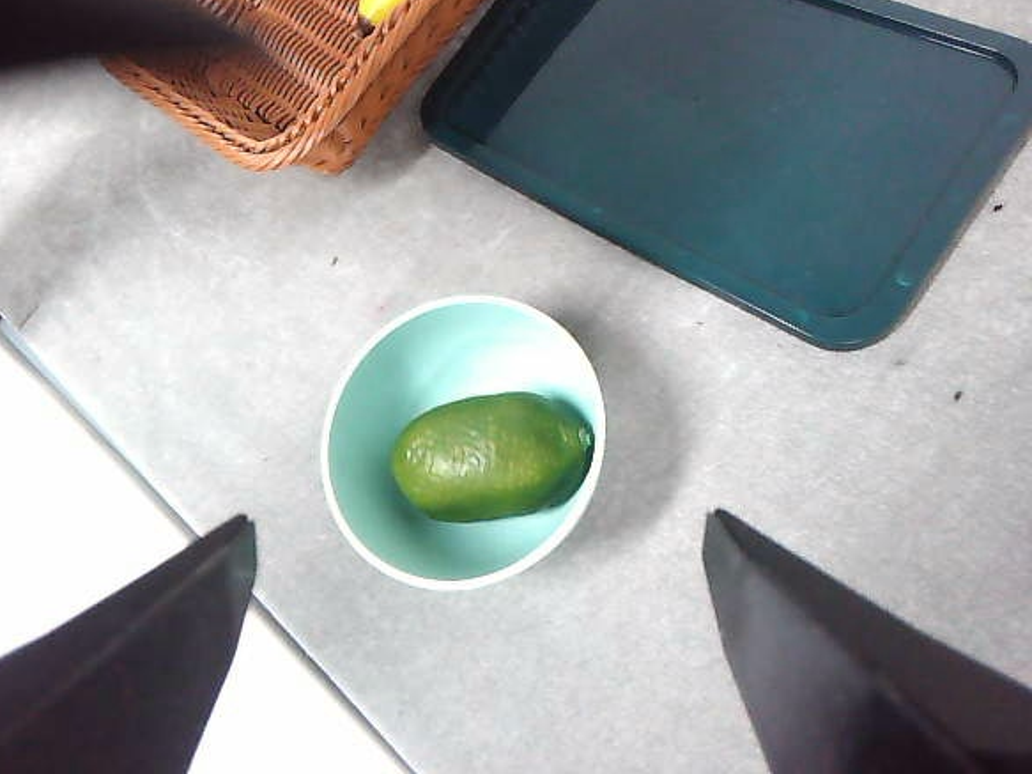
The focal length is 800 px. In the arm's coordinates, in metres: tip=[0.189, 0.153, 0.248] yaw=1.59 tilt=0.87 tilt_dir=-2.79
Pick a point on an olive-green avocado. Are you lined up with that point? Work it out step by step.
Olive-green avocado: pixel (487, 452)
Where the gripper would land if lowered vertically: (681, 649)
Offset right in the image: about -0.060 m
Offset up in the image: about 0.069 m
Image right, in the arm's axes = (cos(yaw), sin(yaw)) = (cos(1.59), sin(1.59)) = (-0.019, 1.000)
Image up, in the arm's axes = (-sin(yaw), cos(yaw)) = (-1.000, -0.019)
Move = offset right * image right + offset up * image up = -0.060 * (-0.019, 1.000) + 0.069 * (-1.000, -0.019) = (-0.068, -0.061) m
Goal = tip + move = (0.189, 0.153) + (-0.068, -0.061) = (0.121, 0.092) m
Distance to move = sqrt((-0.068)^2 + (-0.061)^2) = 0.091 m
Lined up (within 0.02 m)? 0.091 >= 0.02, so no
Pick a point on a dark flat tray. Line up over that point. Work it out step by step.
Dark flat tray: pixel (749, 121)
Where the gripper would land if lowered vertically: (681, 649)
Offset right in the image: about 0.057 m
Offset up in the image: about 0.232 m
Image right, in the arm's axes = (cos(yaw), sin(yaw)) = (cos(1.59), sin(1.59)) = (-0.019, 1.000)
Image up, in the arm's axes = (-sin(yaw), cos(yaw)) = (-1.000, -0.019)
Move = offset right * image right + offset up * image up = 0.057 * (-0.019, 1.000) + 0.232 * (-1.000, -0.019) = (-0.233, 0.053) m
Goal = tip + move = (0.189, 0.153) + (-0.233, 0.053) = (-0.044, 0.206) m
Distance to move = sqrt((-0.233)^2 + 0.053^2) = 0.239 m
Already lined up (within 0.02 m)? 0.239 >= 0.02, so no
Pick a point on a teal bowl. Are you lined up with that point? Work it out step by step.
Teal bowl: pixel (356, 495)
Where the gripper would land if lowered vertically: (681, 649)
Offset right in the image: about -0.119 m
Offset up in the image: about 0.058 m
Image right, in the arm's axes = (cos(yaw), sin(yaw)) = (cos(1.59), sin(1.59)) = (-0.019, 1.000)
Image up, in the arm's axes = (-sin(yaw), cos(yaw)) = (-1.000, -0.019)
Move = offset right * image right + offset up * image up = -0.119 * (-0.019, 1.000) + 0.058 * (-1.000, -0.019) = (-0.056, -0.120) m
Goal = tip + move = (0.189, 0.153) + (-0.056, -0.120) = (0.133, 0.033) m
Distance to move = sqrt((-0.056)^2 + (-0.120)^2) = 0.132 m
Lined up (within 0.02 m)? 0.132 >= 0.02, so no
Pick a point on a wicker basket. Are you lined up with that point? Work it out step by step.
Wicker basket: pixel (308, 48)
Where the gripper would land if lowered vertically: (681, 649)
Offset right in the image: about -0.183 m
Offset up in the image: about 0.345 m
Image right, in the arm's axes = (cos(yaw), sin(yaw)) = (cos(1.59), sin(1.59)) = (-0.019, 1.000)
Image up, in the arm's axes = (-sin(yaw), cos(yaw)) = (-1.000, -0.019)
Move = offset right * image right + offset up * image up = -0.183 * (-0.019, 1.000) + 0.345 * (-1.000, -0.019) = (-0.342, -0.190) m
Goal = tip + move = (0.189, 0.153) + (-0.342, -0.190) = (-0.153, -0.037) m
Distance to move = sqrt((-0.342)^2 + (-0.190)^2) = 0.391 m
Lined up (within 0.02 m)? 0.391 >= 0.02, so no
